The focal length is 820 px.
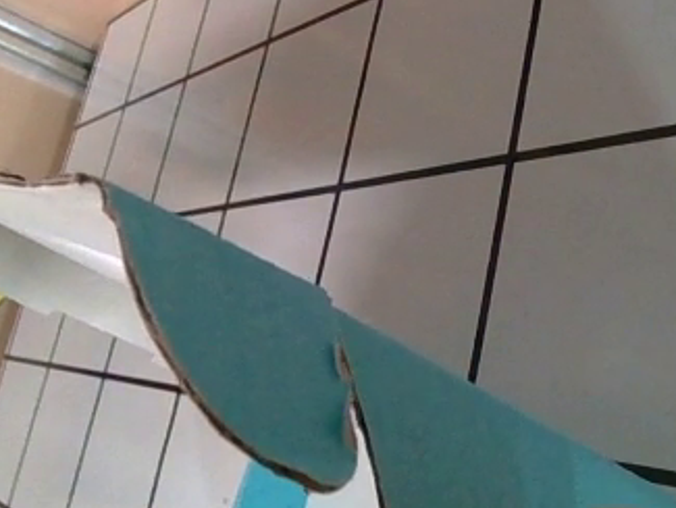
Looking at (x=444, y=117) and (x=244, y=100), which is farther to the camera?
(x=244, y=100)

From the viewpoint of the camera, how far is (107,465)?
0.47m

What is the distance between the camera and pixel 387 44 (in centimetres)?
37.6

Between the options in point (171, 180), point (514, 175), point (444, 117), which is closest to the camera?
point (514, 175)

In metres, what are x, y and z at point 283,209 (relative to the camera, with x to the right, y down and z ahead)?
(-0.026, -0.022, 0.402)

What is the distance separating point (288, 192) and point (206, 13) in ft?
0.70

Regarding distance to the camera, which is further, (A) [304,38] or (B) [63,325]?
(B) [63,325]

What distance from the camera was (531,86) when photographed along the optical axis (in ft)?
0.97

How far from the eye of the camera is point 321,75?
41.3cm

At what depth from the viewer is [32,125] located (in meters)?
0.79

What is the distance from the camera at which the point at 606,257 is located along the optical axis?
0.812 feet

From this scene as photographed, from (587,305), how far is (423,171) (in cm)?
10.2

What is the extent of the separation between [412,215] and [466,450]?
233 mm

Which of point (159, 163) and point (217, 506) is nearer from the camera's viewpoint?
point (217, 506)

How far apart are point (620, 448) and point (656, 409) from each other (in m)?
0.01

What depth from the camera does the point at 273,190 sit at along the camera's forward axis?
16.34 inches

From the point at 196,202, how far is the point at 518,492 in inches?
15.83

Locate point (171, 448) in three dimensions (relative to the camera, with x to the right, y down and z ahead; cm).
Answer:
(-8.4, 9.8, 41.6)

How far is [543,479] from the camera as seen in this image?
0.10 metres

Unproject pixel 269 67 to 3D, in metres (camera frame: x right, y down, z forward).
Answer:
(-0.038, -0.104, 0.460)

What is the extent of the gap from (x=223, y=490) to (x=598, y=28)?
24.7 cm

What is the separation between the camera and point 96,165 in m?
0.64

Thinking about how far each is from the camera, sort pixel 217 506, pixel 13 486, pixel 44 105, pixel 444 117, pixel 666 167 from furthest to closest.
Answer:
pixel 44 105 > pixel 13 486 > pixel 217 506 > pixel 444 117 > pixel 666 167
